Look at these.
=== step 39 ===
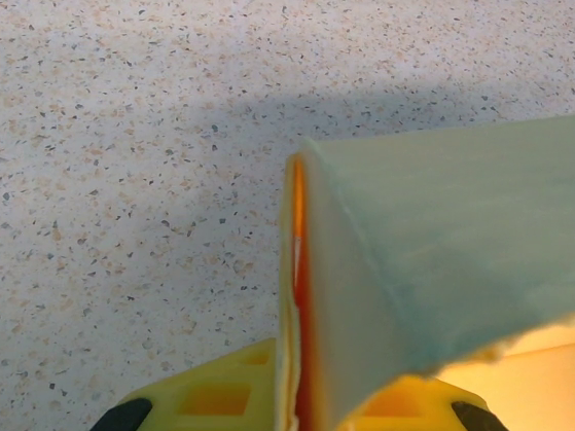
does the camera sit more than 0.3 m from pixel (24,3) no
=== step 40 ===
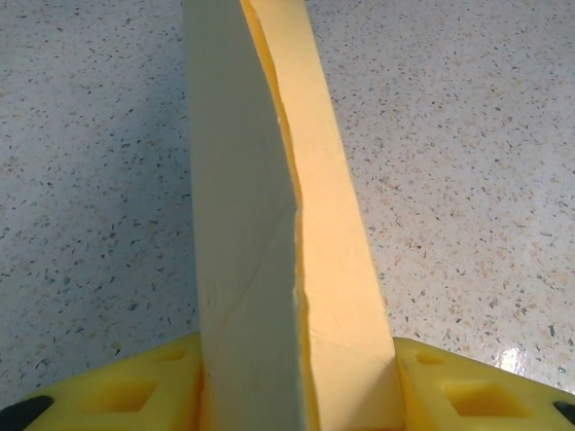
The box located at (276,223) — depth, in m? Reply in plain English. The range from the camera to the box located at (276,223) is 0.073 m.
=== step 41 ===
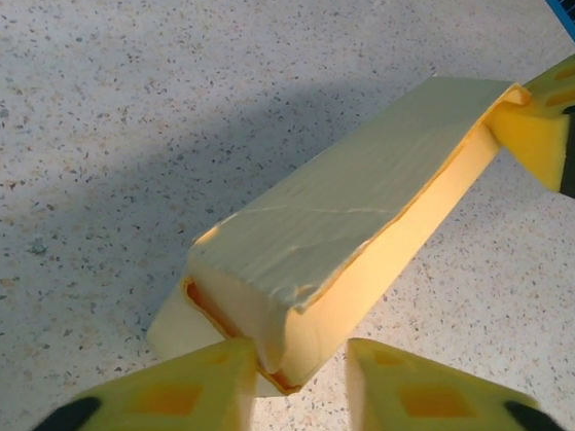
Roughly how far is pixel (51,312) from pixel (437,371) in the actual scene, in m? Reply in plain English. The real-world distance between pixel (51,312) and pixel (437,371) is approximately 0.165 m.
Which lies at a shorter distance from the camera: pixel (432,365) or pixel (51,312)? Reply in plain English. Of pixel (432,365) and pixel (51,312), the shallower in depth is pixel (432,365).
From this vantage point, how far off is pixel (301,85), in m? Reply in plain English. Pixel (301,85) appears at a camera distance of 0.285 m.
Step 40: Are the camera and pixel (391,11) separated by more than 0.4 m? no
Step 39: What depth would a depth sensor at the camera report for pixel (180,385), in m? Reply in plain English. In camera coordinates, pixel (180,385) has a depth of 0.068 m.
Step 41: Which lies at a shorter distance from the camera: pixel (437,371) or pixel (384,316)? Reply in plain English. Of pixel (437,371) and pixel (384,316), the camera is closer to pixel (437,371).
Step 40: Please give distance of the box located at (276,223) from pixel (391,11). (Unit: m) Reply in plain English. The estimated distance from pixel (391,11) to the box located at (276,223) is 0.308 m.
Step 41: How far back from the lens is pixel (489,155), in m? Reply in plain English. In camera coordinates, pixel (489,155) has a depth of 0.174 m.
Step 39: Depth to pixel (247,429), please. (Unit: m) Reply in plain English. The distance from the camera to pixel (247,429) is 0.056 m.
